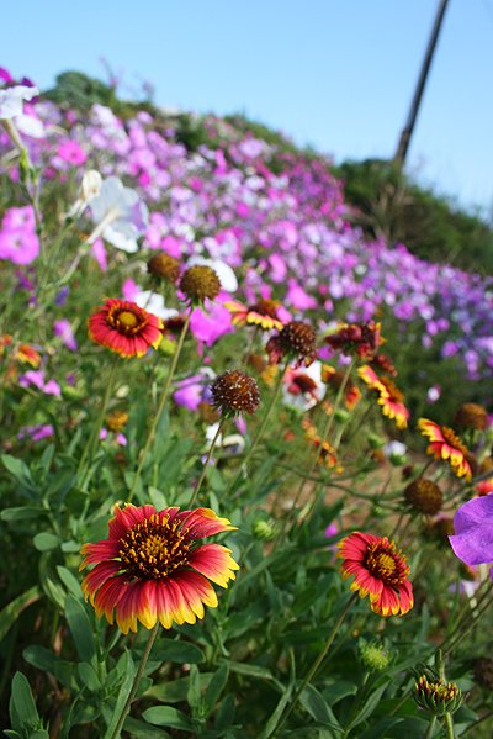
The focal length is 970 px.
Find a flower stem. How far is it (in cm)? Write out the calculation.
Pixel: (159, 407)
Edge pixels: (130, 501), (189, 311)
Apparent size = √((189 - 130)² + (501 - 311)²) = 199 px
Physical size ≈ 10.6 cm
Distance from the camera = focal length × physical size / apparent size = 970 × 10.6 / 199 = 51.7 cm
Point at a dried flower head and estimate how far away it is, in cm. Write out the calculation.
Pixel: (358, 339)
Edge pixels: (325, 339), (383, 339)
Apparent size = 383 - 325 = 58 px
Physical size ≈ 3.8 cm
Distance from the camera = focal length × physical size / apparent size = 970 × 3.8 / 58 = 63.6 cm
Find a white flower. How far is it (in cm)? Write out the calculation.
Pixel: (118, 215)
Edge pixels: (110, 177), (127, 251)
Apparent size = √((127 - 110)² + (251 - 177)²) = 76 px
Physical size ≈ 5.4 cm
Distance from the camera = focal length × physical size / apparent size = 970 × 5.4 / 76 = 68.9 cm
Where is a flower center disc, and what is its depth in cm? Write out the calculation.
Pixel: (154, 549)
Edge pixels: (122, 564), (186, 532)
Apparent size = √((186 - 122)² + (564 - 532)²) = 72 px
Physical size ≈ 2.9 cm
Distance from the camera = focal length × physical size / apparent size = 970 × 2.9 / 72 = 39.1 cm
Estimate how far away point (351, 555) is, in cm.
44.9
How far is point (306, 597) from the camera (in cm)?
57.1
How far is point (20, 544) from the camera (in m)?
0.652
